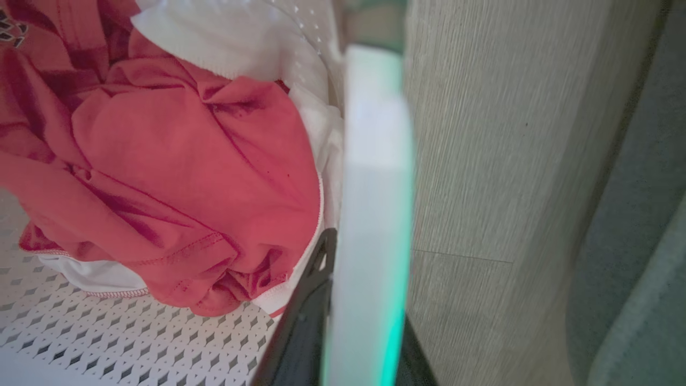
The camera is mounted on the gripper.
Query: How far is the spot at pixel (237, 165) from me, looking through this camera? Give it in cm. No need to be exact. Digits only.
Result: 15
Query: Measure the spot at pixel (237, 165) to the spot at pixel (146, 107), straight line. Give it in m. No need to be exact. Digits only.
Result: 0.06
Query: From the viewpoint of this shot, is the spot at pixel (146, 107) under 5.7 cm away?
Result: No.
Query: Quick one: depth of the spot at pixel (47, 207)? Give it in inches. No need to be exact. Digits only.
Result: 5
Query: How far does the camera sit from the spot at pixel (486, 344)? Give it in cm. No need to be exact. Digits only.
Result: 28
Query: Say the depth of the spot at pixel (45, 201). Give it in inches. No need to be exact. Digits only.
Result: 5
